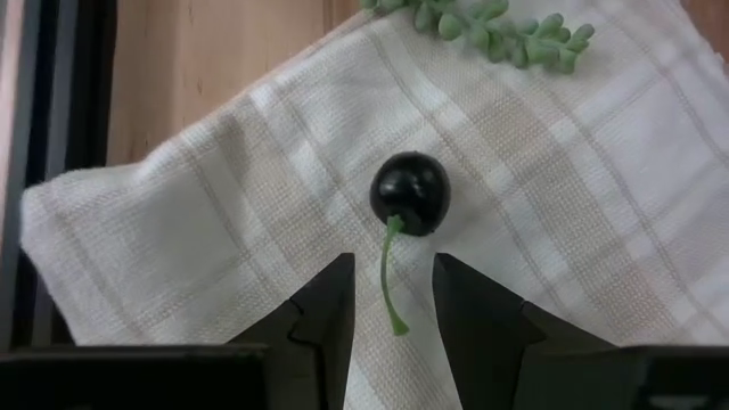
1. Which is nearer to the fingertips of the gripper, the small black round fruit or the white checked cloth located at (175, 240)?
The small black round fruit.
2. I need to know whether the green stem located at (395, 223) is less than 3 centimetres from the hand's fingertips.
Yes.
